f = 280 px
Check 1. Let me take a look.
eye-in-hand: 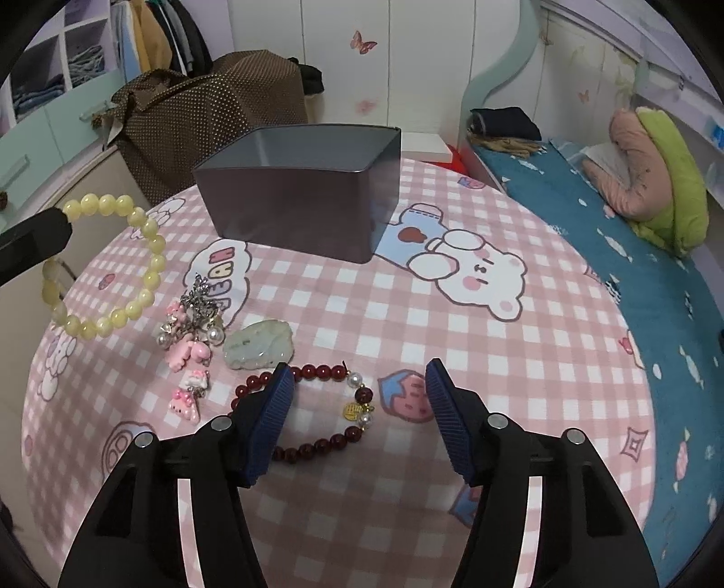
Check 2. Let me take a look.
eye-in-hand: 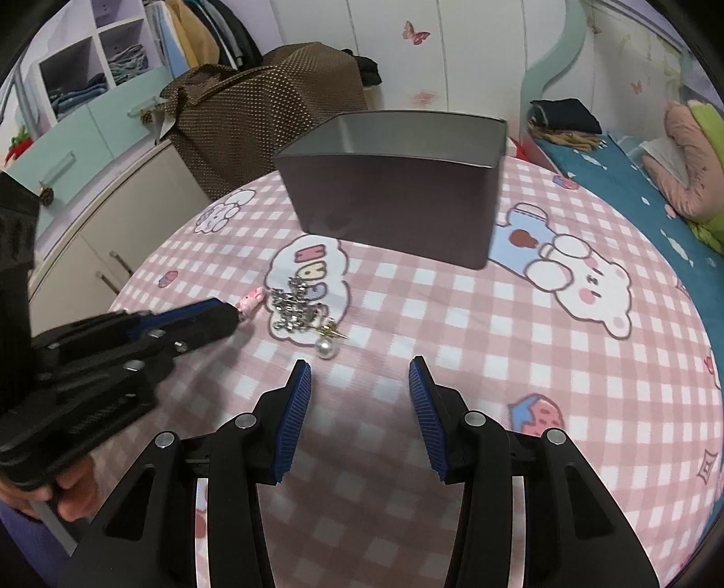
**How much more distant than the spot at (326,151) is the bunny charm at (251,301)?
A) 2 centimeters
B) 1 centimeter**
A)

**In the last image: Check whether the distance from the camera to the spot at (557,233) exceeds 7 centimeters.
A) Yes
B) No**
A)

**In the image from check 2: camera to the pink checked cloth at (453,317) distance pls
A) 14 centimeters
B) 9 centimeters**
A)

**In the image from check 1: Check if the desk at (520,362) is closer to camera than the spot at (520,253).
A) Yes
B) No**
A)

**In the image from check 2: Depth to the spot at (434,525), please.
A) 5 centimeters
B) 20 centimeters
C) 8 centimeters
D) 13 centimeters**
C)

